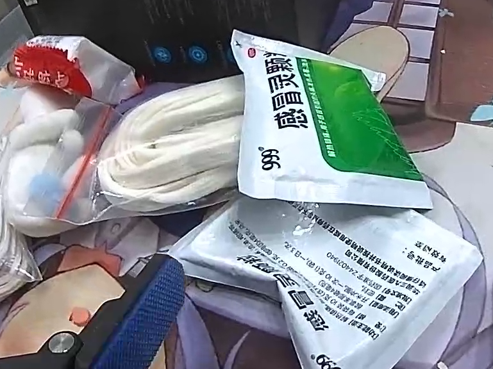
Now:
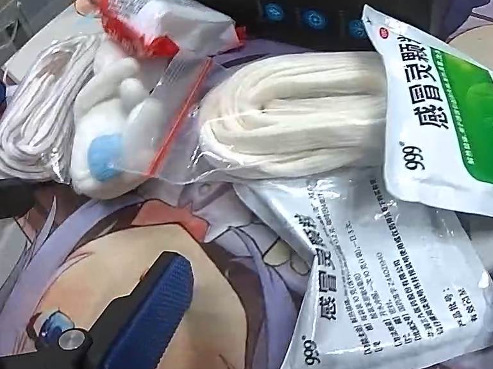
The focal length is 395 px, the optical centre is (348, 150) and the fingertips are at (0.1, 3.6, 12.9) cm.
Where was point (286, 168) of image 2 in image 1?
[176, 195]
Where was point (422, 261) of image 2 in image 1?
[324, 260]
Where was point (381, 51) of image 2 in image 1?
[243, 69]
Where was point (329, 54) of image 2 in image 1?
[208, 83]
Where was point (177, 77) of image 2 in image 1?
[79, 128]
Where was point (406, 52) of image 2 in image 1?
[270, 66]
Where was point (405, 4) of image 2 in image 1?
[272, 23]
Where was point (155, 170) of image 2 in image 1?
[62, 213]
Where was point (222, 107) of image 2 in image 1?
[115, 148]
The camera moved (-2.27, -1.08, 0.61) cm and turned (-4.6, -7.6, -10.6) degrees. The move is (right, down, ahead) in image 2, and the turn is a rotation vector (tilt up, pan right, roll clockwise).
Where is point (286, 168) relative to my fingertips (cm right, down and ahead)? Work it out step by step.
In image 1: (176, 195)
Lens distortion: too large to triangulate
Depth by eye ≈ 12.3 cm
Right of the camera = (x - centre x) × depth / focal length = (286 - 348) × 12.3 / 395 = -1.9 cm
Down from the camera = (y - centre y) × depth / focal length = (168 - 150) × 12.3 / 395 = 0.6 cm
From the fingertips = (right, down, depth) - fingertips = (-1.9, 0.6, 12.3) - (0.1, 3.6, 12.9) = (-2.0, -3.0, -0.6) cm
Is that point where the fingertips would close? no
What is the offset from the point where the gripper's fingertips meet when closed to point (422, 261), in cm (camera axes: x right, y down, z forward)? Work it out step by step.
In image 1: (324, 260)
Lens distortion: too large to triangulate
Depth by eye ≈ 11.4 cm
Right of the camera = (x - centre x) × depth / focal length = (422 - 348) × 11.4 / 395 = 2.1 cm
Down from the camera = (y - centre y) × depth / focal length = (261 - 150) × 11.4 / 395 = 3.2 cm
From the fingertips = (right, down, depth) - fingertips = (2.1, 3.2, 11.4) - (0.1, 3.6, 12.9) = (2.0, -0.4, -1.5) cm
Is that point where the fingertips would close? maybe
